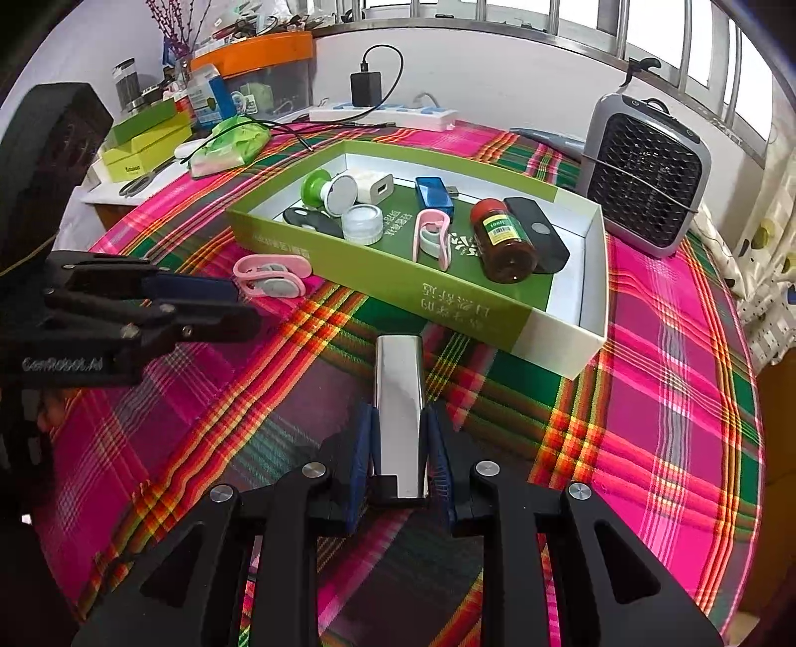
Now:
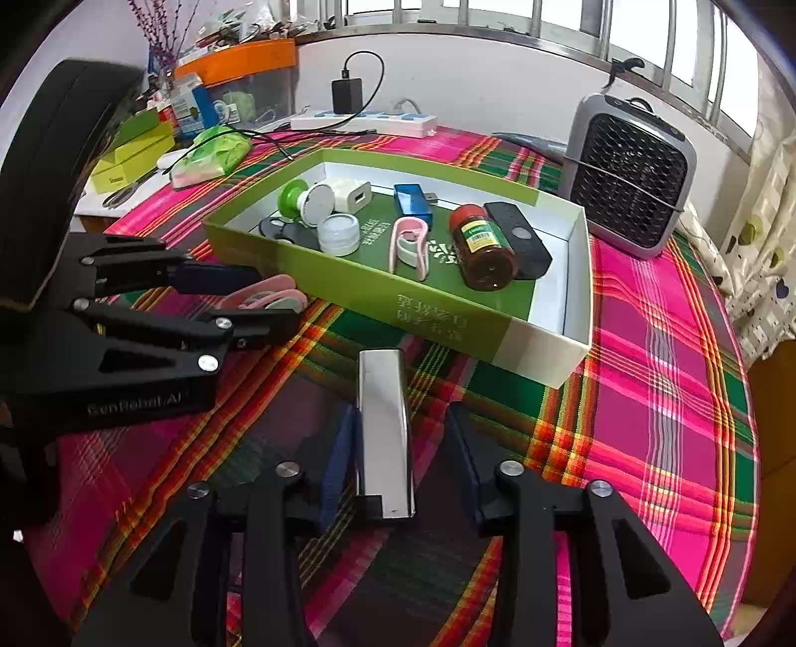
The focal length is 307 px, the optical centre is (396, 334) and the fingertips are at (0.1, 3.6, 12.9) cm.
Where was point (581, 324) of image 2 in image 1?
[596, 319]
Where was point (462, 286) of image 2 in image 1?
[483, 278]
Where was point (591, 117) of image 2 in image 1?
[608, 117]
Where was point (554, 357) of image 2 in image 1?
[571, 348]
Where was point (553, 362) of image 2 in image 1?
[570, 353]
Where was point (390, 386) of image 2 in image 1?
[407, 370]
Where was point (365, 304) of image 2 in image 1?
[390, 292]
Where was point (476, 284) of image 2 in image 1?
[496, 277]
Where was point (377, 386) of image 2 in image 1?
[394, 370]
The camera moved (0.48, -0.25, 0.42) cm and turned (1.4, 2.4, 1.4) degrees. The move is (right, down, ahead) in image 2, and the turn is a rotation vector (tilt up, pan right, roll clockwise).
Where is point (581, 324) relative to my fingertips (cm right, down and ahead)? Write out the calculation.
Same point in image 1: (596, 319)
Lens distortion: too large to triangulate
Depth ~ 12.7 cm
Right of the camera ~ 8.8 cm
Down from the camera ~ -0.4 cm
From the fingertips = (right, down, depth) - fingertips = (8.8, -0.4, 12.7) - (0.1, 3.6, 12.9) = (8.7, -4.0, -0.2) cm
Between the fingers? no
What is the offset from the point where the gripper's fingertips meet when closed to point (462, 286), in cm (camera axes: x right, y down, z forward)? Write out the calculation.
Same point in image 1: (483, 278)
Lens distortion: small
Without the rotation = (483, 278) rotated by (-1.4, -2.4, -1.4) degrees = (468, 284)
Parallax in x = 468 - 462 = 6 px, too small to triangulate
Depth ~ 17.5 cm
Right of the camera ~ 3.9 cm
Down from the camera ~ -2.8 cm
From the fingertips = (right, down, depth) - fingertips = (3.9, -2.8, 17.5) - (0.1, 3.6, 12.9) = (3.8, -6.4, 4.6) cm
Between the fingers? no
